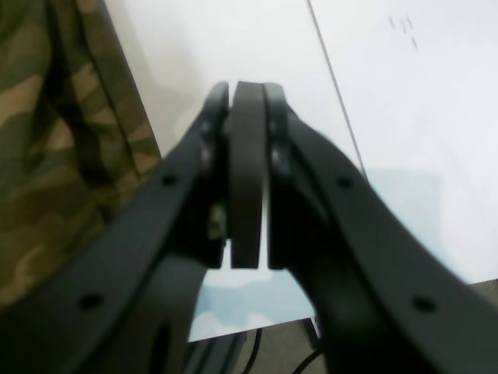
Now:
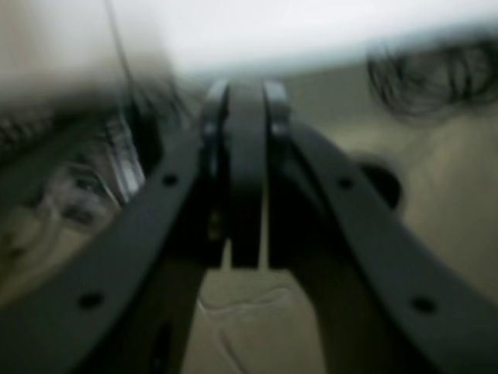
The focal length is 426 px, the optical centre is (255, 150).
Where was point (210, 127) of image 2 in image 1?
on the gripper
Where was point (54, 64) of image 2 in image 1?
hidden
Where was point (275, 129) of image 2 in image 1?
on the gripper
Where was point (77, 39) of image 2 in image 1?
hidden
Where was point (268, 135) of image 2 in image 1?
on the gripper
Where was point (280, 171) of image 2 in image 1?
on the gripper
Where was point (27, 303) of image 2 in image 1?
on the gripper
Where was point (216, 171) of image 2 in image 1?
on the gripper
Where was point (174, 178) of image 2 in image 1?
on the gripper
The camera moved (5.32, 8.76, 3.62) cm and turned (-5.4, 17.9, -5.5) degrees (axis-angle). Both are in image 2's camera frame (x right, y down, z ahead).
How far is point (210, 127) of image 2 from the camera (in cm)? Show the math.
Match in image 1: it moves with the camera, so can't triangulate
Depth ≈ 9.7 cm
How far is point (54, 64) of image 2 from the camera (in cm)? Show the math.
Match in image 1: hidden, so can't triangulate
Depth ≈ 18.1 cm
